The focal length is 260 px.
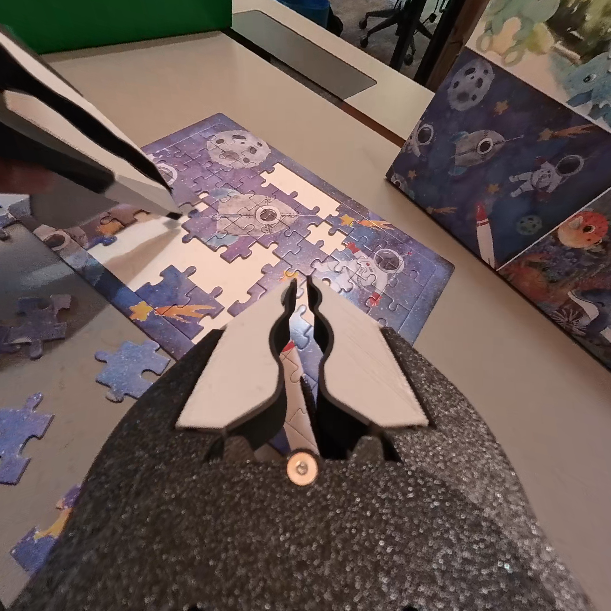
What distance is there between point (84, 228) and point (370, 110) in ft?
1.181

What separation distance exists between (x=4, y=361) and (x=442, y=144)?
14.24 inches

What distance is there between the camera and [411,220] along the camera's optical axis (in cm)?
26.1

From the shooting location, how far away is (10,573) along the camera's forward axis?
113 millimetres

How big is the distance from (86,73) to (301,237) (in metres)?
0.309

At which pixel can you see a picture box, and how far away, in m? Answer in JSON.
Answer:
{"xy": [495, 185], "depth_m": 0.221}

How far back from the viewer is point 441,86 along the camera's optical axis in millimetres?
221

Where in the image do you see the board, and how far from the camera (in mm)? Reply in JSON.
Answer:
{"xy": [426, 281], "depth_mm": 228}

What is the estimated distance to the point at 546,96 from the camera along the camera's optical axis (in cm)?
18.3

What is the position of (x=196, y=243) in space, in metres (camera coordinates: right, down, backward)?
(-0.088, -0.050, -0.207)

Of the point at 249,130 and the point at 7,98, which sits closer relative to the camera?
the point at 7,98

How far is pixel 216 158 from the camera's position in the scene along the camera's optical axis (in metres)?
0.255

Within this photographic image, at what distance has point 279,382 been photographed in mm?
75

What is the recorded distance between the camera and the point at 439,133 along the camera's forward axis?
234mm

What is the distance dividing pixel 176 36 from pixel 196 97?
0.147 meters

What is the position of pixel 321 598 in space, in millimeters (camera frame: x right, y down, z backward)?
(2, 42, -37)

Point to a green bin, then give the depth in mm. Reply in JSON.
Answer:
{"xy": [115, 19], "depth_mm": 299}

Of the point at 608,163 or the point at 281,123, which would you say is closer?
the point at 608,163

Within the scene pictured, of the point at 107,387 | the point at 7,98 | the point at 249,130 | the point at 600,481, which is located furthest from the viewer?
the point at 249,130

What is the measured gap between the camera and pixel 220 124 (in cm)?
27.9
